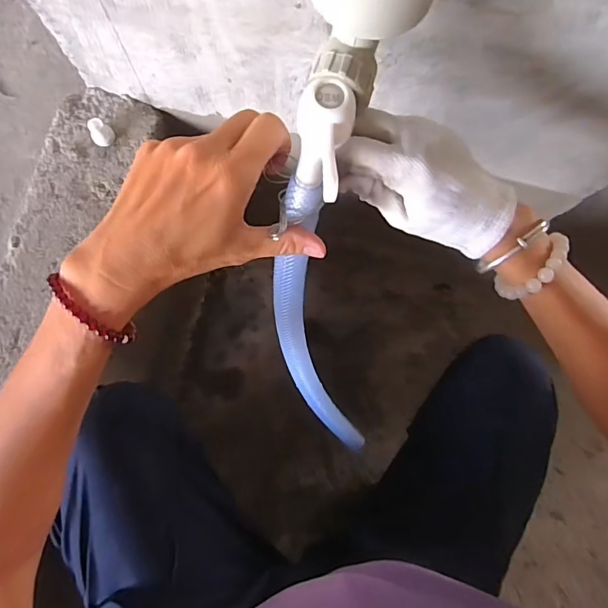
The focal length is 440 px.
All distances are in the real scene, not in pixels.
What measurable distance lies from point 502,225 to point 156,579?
1.382ft

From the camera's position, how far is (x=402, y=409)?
0.812 metres

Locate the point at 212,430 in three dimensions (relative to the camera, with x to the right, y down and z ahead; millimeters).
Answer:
(-161, 222, 780)

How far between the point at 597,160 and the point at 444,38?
0.226 m

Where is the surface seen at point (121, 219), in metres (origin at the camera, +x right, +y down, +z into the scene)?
(-0.098, -0.045, 0.239)

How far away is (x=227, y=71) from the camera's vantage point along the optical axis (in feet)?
1.410

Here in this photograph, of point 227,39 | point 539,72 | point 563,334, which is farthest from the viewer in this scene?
point 227,39

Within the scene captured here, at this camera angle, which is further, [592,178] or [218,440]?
[218,440]

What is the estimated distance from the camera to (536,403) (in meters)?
0.512

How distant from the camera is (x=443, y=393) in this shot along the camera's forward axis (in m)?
0.574

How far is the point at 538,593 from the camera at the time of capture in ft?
2.641

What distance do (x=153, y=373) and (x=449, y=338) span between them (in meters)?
0.564

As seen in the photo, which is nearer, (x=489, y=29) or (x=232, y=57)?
(x=489, y=29)

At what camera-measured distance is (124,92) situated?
0.506 metres

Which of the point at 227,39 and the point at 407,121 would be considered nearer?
the point at 407,121

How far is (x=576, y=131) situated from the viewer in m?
0.419

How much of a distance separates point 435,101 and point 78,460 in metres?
0.453

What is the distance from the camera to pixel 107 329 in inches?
9.46

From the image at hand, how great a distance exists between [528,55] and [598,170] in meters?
0.187

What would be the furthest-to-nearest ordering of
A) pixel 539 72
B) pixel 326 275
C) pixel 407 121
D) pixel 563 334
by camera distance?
pixel 326 275
pixel 539 72
pixel 563 334
pixel 407 121

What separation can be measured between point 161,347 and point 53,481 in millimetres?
411

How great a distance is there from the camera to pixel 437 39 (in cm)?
34.0

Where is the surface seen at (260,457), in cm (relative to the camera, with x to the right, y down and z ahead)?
(-7.7, 27.3, 78.7)
